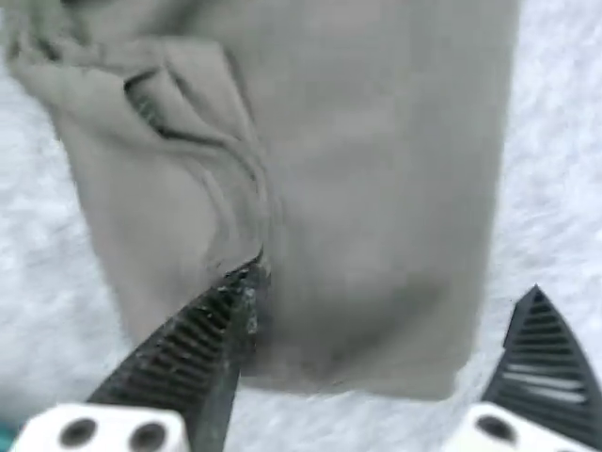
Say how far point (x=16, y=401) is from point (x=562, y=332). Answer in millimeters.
roughly 241 millimeters

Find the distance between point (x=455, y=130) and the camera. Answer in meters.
roughly 0.147 meters

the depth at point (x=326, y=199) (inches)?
roughly 5.9 inches

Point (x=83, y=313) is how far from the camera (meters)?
roughly 0.187 meters

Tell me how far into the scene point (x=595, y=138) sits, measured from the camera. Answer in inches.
roughly 5.9 inches

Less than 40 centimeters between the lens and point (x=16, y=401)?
yes

